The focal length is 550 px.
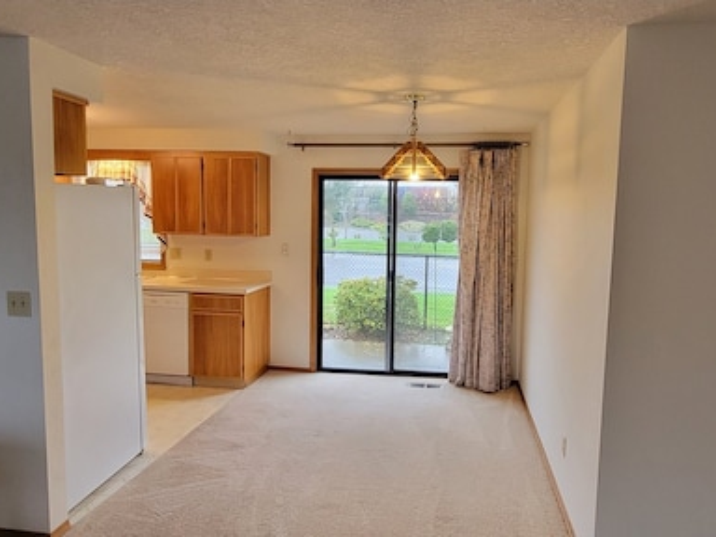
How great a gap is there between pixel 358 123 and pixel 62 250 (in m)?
2.44

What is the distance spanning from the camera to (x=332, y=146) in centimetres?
512

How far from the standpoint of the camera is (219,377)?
4934 millimetres

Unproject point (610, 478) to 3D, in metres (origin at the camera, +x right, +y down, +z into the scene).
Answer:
(1.01, 0.83, 2.14)

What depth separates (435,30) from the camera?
2117 millimetres

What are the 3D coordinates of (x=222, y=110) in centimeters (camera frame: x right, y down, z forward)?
(-95, -112, 402)

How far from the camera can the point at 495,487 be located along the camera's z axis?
122 inches

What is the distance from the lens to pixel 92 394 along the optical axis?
3036 millimetres

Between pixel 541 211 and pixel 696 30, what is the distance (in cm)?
211

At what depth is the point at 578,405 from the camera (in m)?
2.54

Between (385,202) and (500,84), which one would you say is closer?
(500,84)

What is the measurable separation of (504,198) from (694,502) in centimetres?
304

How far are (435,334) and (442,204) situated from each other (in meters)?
1.24

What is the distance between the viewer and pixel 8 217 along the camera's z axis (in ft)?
8.28

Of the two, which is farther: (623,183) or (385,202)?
(385,202)

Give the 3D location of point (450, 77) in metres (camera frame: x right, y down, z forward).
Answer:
(0.49, -1.00, 2.86)

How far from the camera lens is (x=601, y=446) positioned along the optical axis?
215 centimetres

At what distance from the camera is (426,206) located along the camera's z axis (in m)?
5.11

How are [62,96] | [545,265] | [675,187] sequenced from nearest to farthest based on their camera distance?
[675,187]
[62,96]
[545,265]

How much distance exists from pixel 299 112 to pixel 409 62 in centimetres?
156

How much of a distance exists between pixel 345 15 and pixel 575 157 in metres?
1.50

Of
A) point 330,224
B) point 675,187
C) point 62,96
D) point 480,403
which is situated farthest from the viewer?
point 330,224

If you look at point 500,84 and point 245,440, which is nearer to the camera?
point 500,84
